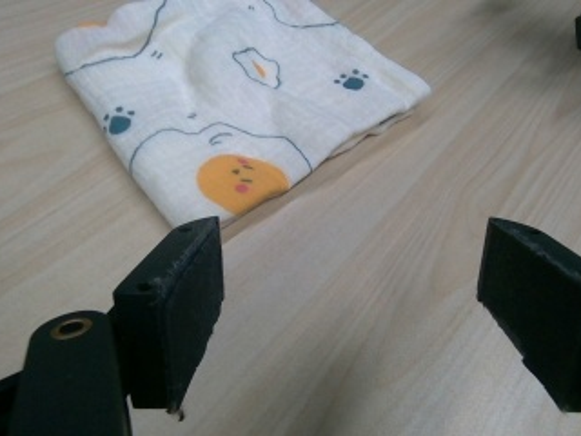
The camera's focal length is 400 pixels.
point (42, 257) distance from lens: 16 cm.
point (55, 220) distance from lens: 17 cm.
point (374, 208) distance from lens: 18 cm.
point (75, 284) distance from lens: 15 cm.
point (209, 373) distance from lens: 13 cm.
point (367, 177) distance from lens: 19 cm.
